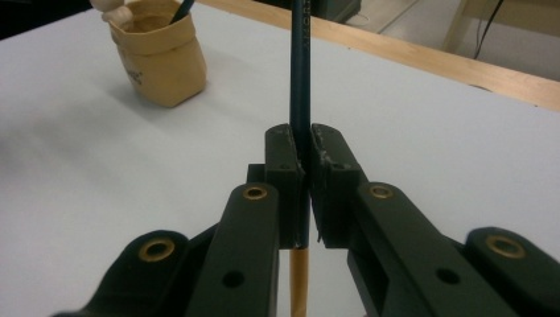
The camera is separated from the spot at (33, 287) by 174 mm.
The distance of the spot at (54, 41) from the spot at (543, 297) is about 523 mm.
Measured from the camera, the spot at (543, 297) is 46 mm away.
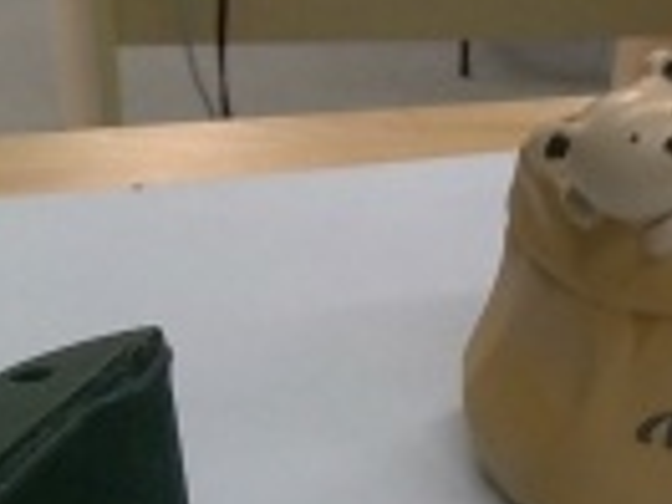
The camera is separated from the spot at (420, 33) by 1726 mm.
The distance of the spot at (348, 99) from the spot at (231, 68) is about 282 mm.
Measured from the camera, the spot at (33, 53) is 2593 mm away.
